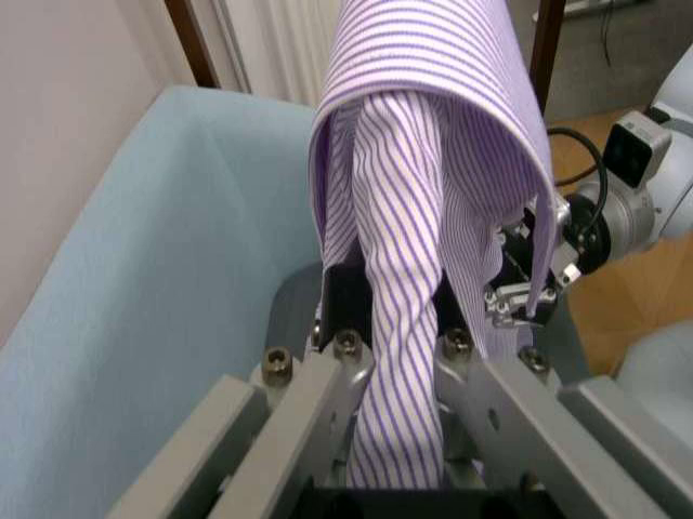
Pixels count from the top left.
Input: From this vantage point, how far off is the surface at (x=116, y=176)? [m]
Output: 0.517 metres
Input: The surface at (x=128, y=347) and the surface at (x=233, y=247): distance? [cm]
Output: 26.6 centimetres
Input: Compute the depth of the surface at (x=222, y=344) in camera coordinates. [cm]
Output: 61.5 centimetres
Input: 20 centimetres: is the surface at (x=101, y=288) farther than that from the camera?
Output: yep
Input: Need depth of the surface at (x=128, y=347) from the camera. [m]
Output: 0.425 metres
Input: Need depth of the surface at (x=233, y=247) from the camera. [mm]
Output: 666 millimetres
